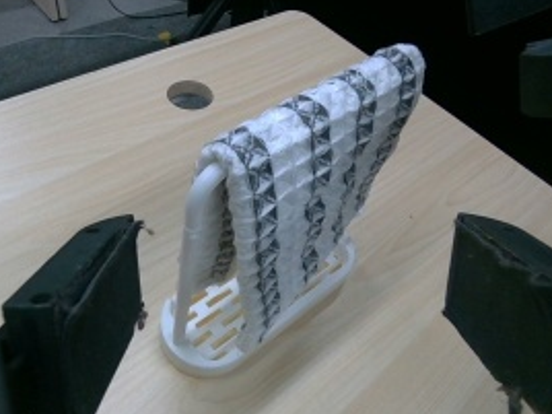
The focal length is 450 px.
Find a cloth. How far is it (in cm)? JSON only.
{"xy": [305, 178], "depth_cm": 18.6}
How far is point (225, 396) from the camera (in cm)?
29.7
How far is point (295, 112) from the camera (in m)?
0.178
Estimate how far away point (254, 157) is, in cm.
16.2
